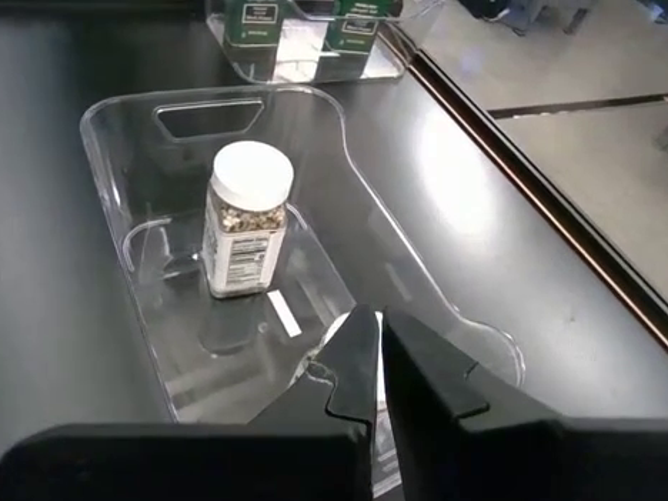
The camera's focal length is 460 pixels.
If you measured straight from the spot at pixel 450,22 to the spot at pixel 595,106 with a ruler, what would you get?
40.6 in
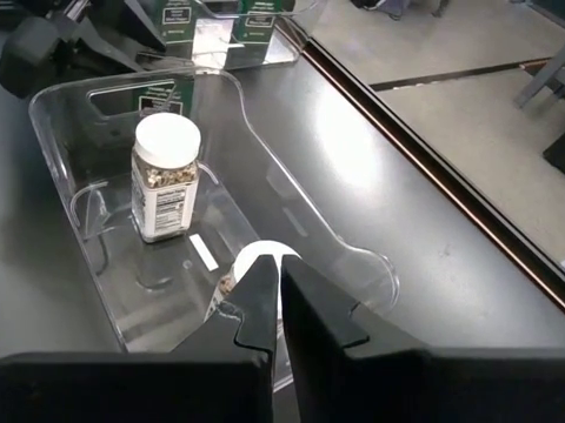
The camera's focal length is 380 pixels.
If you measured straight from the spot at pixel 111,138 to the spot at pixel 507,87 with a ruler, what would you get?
127.7 in
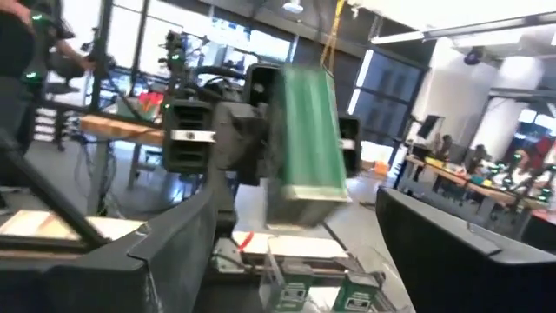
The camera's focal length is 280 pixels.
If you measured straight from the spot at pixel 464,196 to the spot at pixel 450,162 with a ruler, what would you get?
20.1 in
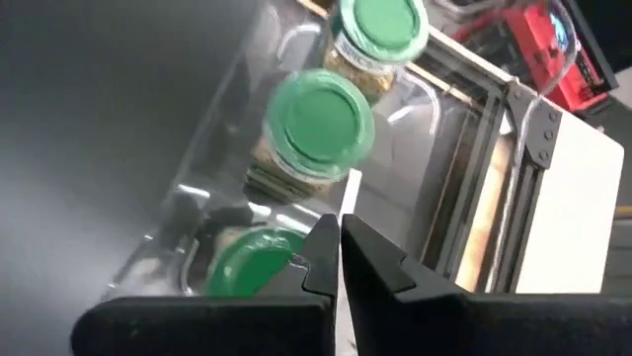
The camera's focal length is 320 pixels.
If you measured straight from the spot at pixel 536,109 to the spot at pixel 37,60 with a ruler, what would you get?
15.4 in
